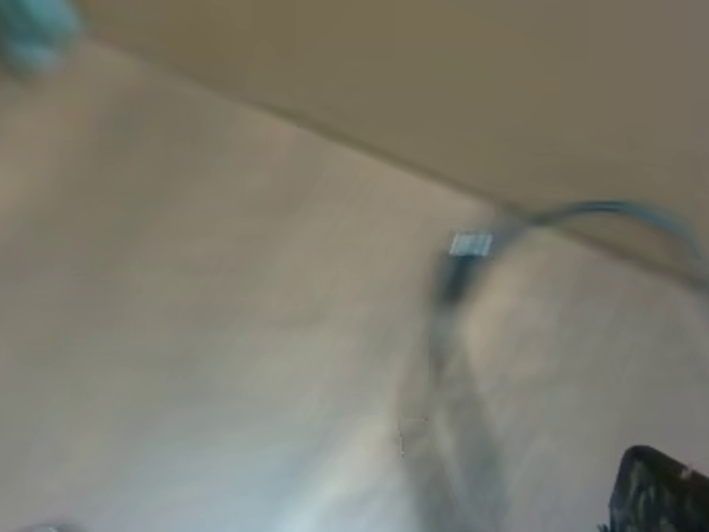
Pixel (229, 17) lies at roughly 0.397 m from the camera.
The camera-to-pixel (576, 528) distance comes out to 0.330 m.
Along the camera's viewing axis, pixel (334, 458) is 0.358 m out.
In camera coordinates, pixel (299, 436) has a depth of 0.366 m.
